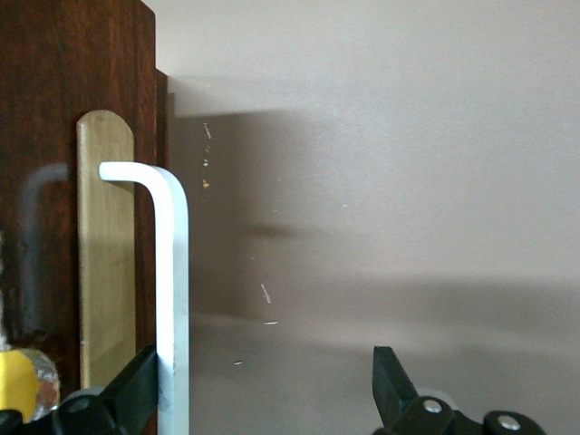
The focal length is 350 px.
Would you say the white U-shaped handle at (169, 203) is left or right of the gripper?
left
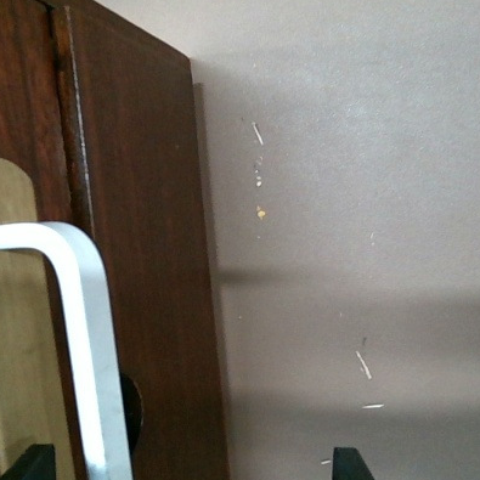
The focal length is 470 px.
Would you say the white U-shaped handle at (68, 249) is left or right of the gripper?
left
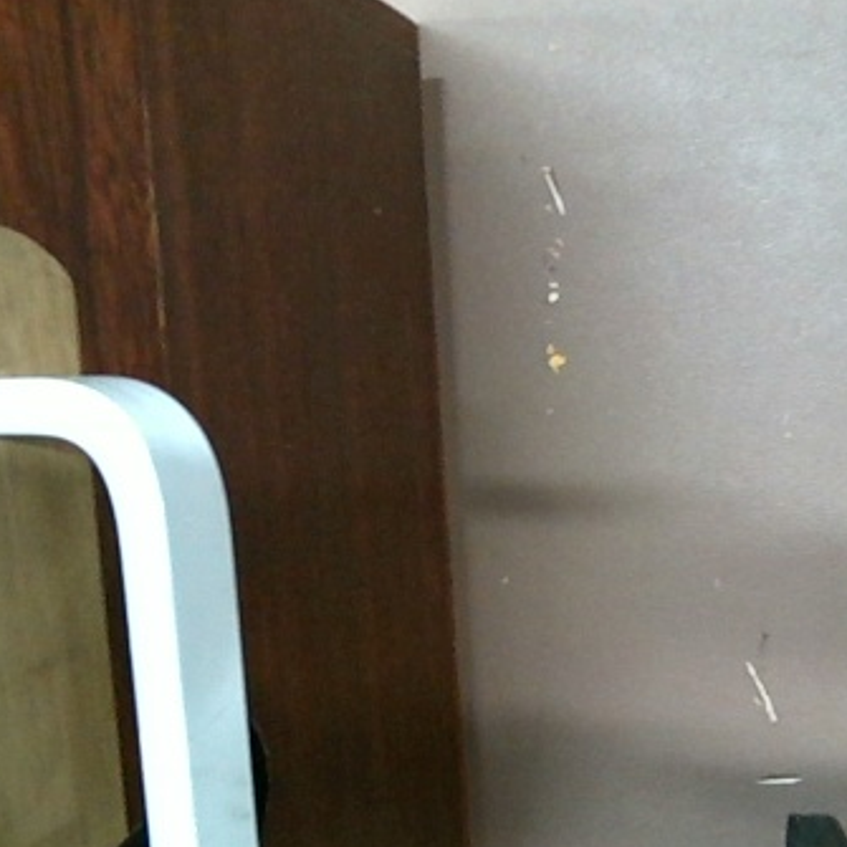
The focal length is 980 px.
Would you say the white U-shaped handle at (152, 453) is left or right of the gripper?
left
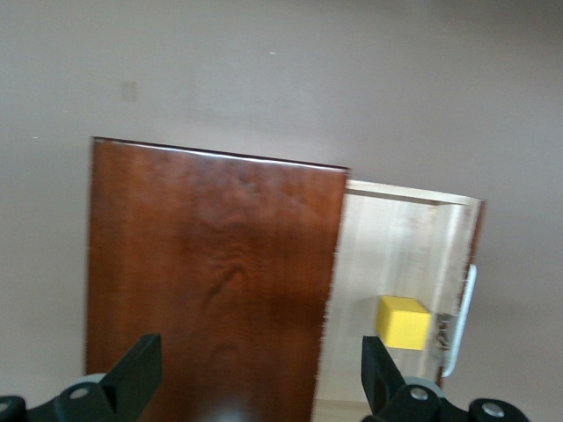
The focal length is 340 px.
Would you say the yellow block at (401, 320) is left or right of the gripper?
right
